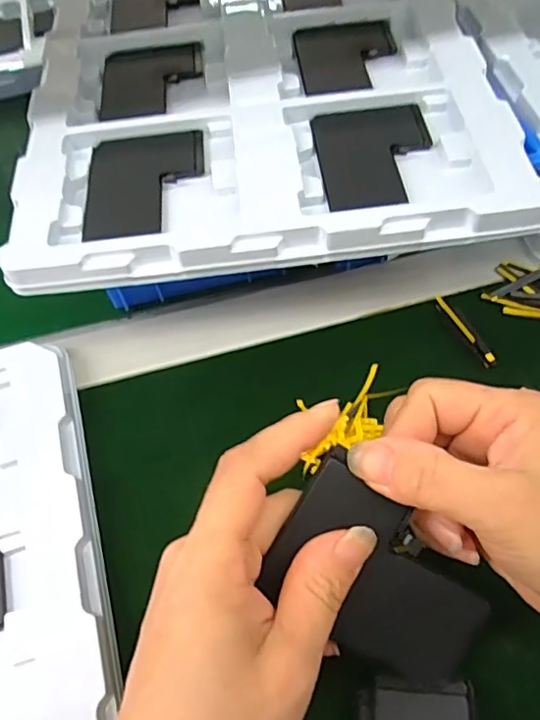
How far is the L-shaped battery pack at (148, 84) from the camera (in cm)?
36.9
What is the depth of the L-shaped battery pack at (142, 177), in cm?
31.5
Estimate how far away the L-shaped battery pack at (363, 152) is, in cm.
31.6
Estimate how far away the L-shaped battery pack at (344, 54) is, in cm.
37.0
